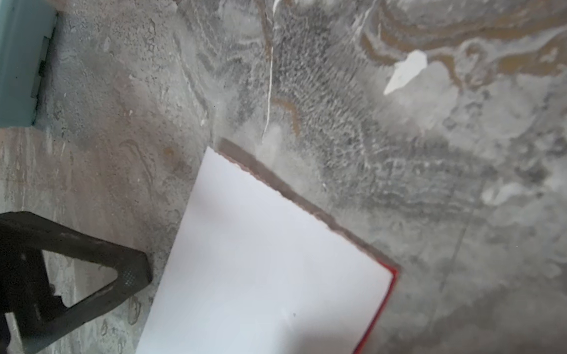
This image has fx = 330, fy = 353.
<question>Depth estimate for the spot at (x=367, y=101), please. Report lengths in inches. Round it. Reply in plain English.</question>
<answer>The depth of the spot at (x=367, y=101) is 4 inches.</answer>
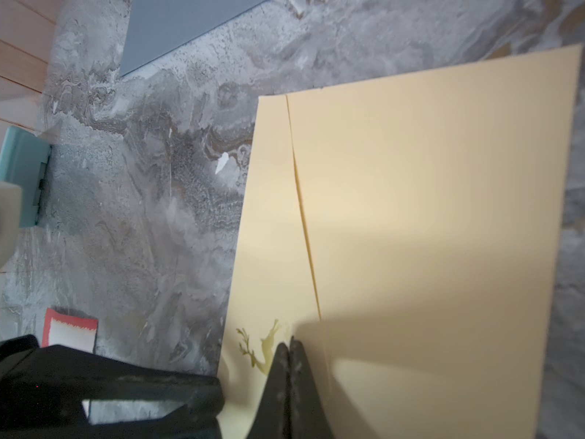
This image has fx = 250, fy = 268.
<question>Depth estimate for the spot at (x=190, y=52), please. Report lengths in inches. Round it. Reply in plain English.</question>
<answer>The depth of the spot at (x=190, y=52) is 7 inches.</answer>
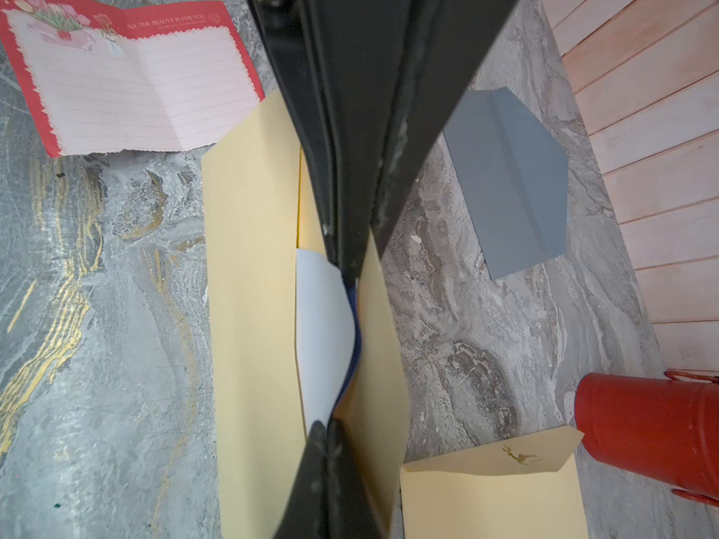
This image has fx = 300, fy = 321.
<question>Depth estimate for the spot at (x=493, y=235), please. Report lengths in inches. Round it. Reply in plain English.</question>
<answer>The depth of the spot at (x=493, y=235) is 15 inches.</answer>
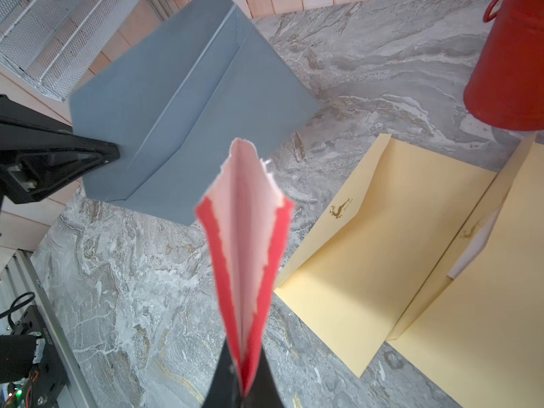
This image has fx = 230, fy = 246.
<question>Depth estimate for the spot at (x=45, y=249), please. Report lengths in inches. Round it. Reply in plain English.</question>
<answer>The depth of the spot at (x=45, y=249) is 19 inches.</answer>
